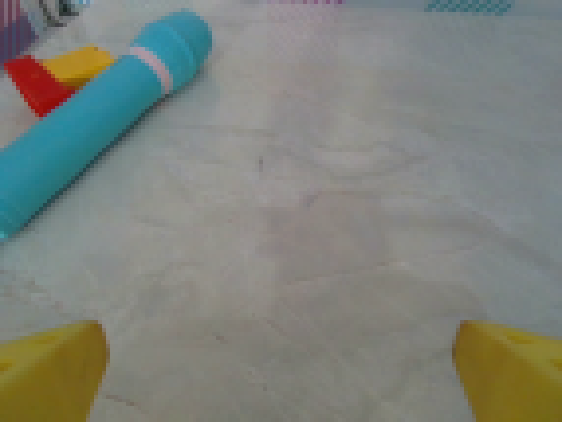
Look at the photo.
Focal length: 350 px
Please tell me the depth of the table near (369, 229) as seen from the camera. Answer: 0.184 metres
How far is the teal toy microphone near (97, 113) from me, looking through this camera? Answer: 0.200 metres
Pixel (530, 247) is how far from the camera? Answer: 0.177 metres
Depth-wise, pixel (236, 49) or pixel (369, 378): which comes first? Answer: pixel (369, 378)
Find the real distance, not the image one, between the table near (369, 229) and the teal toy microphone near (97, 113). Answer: 0.169 metres
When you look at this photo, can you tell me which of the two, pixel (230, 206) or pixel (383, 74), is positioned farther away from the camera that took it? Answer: pixel (383, 74)
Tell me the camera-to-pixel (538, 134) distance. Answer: 0.236 metres
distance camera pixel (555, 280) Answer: 0.166 metres
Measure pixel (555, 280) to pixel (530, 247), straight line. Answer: 0.019 metres
